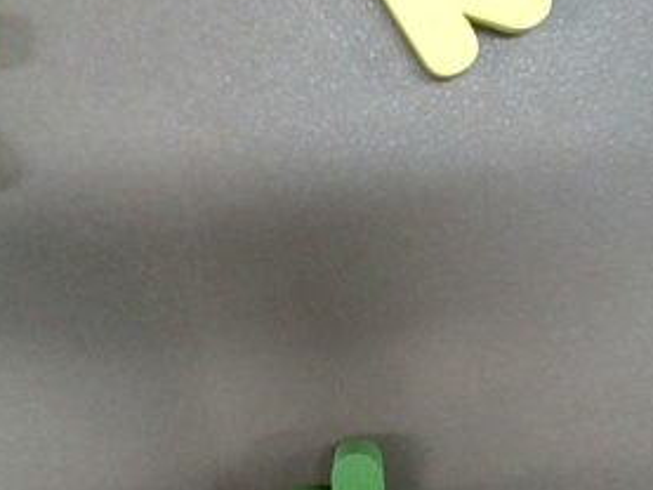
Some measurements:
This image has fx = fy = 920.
Q1. How far away does the spot at (x=293, y=345) sit from the point where this was shot, in cm? A rough figure will do.
A1. ~15 centimeters

Q2. Please determine how far apart the spot at (x=649, y=8) and the spot at (x=281, y=434) are. In cm, please. A rough figure will do.
A2. ~9 centimeters

Q3. how far the spot at (x=293, y=345) from the spot at (x=86, y=432)
In cm, please. A rough figure will do.
A3. ~4 centimeters

